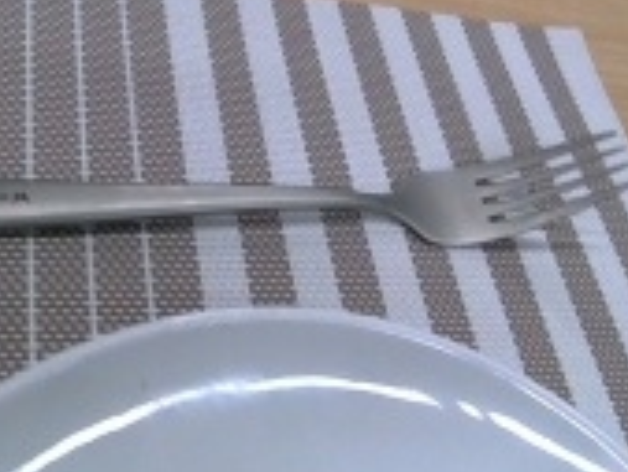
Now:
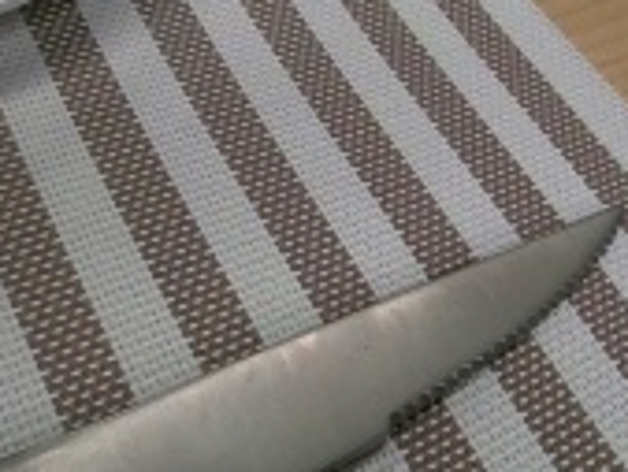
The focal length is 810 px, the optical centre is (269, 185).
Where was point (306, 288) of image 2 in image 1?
out of view
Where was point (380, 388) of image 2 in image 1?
out of view
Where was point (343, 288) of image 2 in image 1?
out of view
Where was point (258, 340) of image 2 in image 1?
out of view
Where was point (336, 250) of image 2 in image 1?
out of view
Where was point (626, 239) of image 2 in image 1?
out of view
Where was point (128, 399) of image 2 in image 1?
out of view
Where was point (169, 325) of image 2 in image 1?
out of view
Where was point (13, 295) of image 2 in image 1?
out of view
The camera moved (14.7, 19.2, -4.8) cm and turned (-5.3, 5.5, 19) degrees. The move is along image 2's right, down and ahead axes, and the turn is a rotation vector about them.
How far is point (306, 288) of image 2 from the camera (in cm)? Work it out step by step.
Same point in image 1: out of view, so can't triangulate
Estimated depth ≈ 14.0 cm
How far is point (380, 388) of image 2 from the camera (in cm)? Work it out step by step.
Same point in image 1: out of view, so can't triangulate
Estimated depth ≈ 12.9 cm
